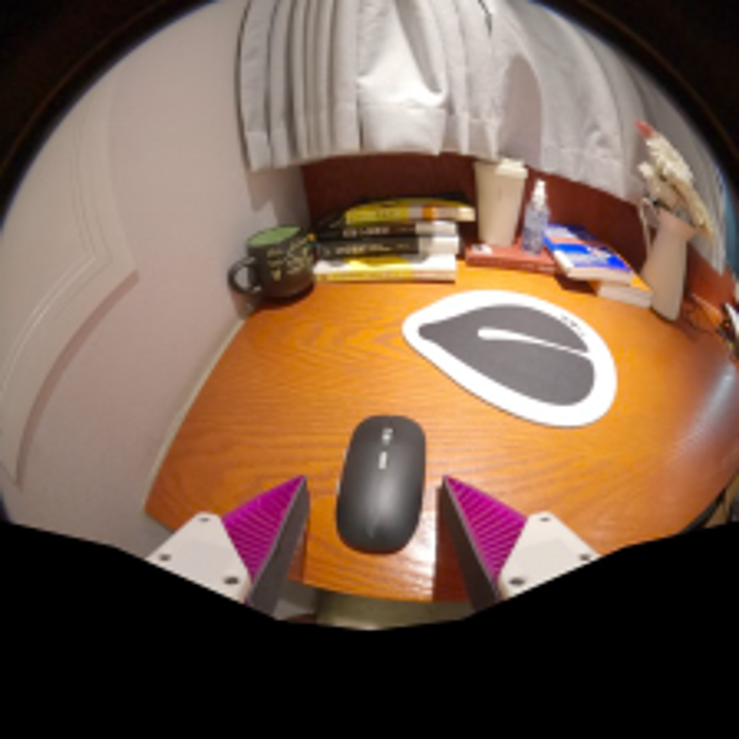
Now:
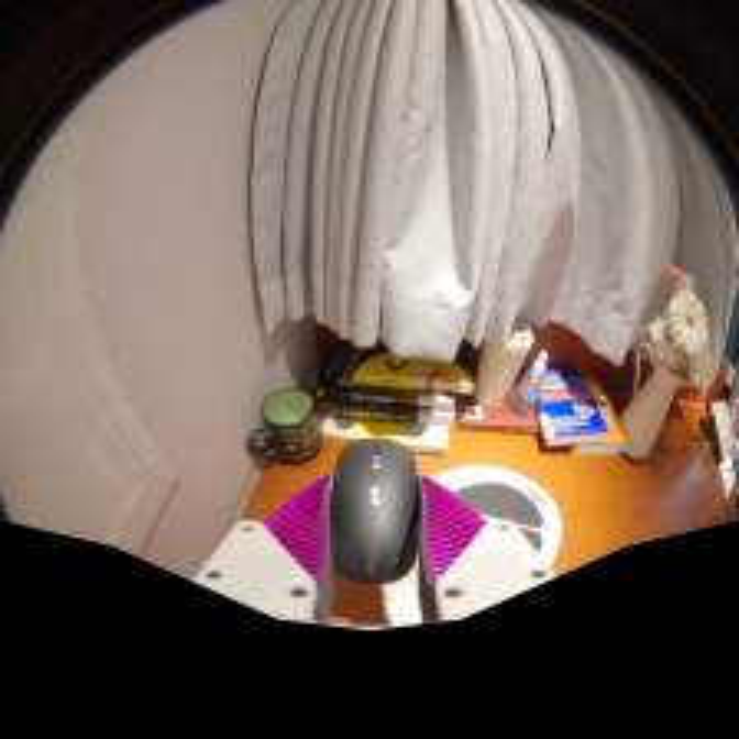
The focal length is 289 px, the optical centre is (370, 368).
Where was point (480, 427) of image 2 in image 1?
[490, 262]
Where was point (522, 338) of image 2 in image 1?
[515, 165]
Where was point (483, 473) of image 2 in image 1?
[502, 297]
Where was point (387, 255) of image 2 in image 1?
[359, 81]
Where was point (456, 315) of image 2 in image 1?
[432, 110]
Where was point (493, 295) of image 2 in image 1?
[468, 109]
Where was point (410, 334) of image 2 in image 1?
[389, 130]
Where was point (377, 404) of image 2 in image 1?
[372, 236]
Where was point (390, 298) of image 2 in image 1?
[366, 107]
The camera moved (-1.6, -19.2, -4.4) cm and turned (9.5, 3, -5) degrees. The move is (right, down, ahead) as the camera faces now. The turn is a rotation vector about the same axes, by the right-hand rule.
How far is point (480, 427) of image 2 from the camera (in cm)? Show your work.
Same point in image 1: (490, 262)
Lens distortion: too large to triangulate
Estimated depth ≈ 49.4 cm
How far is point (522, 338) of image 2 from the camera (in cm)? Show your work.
Same point in image 1: (515, 165)
Lens distortion: too large to triangulate
Estimated depth ≈ 42.4 cm
